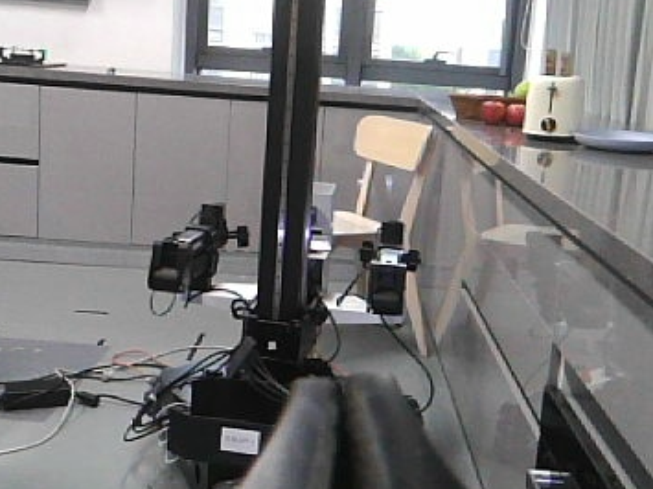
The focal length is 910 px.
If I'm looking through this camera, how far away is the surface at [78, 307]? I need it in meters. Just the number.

3.444

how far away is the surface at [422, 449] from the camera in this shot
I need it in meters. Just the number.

0.096

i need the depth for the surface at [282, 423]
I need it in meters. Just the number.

0.101

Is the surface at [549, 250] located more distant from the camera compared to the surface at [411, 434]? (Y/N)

Y.

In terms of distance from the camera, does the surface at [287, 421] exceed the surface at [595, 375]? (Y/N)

N.

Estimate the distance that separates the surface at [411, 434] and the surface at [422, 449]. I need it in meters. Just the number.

0.004

